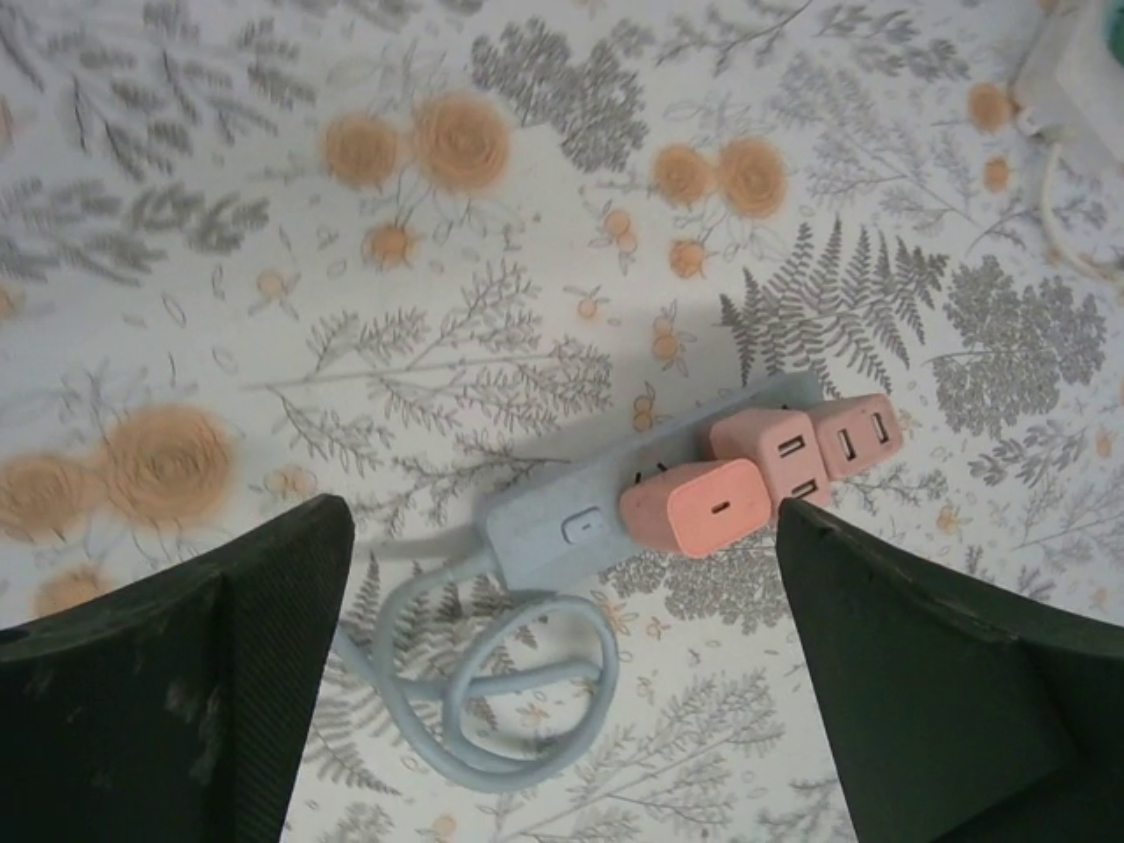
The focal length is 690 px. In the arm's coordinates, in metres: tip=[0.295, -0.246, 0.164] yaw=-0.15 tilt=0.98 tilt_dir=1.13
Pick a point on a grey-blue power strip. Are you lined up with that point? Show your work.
Grey-blue power strip: at (559, 522)
Spot straight below the gripper: (425, 486)
Gap right in the picture: about 0.049 m
Gap up in the picture: about -0.015 m
Picture right, in the arm's axes = (cos(yaw), sin(yaw)) = (cos(-0.15), sin(-0.15)) = (0.989, -0.149)
Picture up, in the arm's axes = (-sin(yaw), cos(yaw)) = (0.149, 0.989)
Move = gap right * picture right + gap up * picture up = 0.049 * (0.989, -0.149) + (-0.015) * (0.149, 0.989) = (0.046, -0.022) m
Goal = tip + move = (0.295, -0.246) + (0.046, -0.022) = (0.341, -0.268) m
Distance to move = sqrt(0.046^2 + (-0.022)^2) = 0.051 m
Lined up (within 0.02 m)? 0.051 >= 0.02, so no
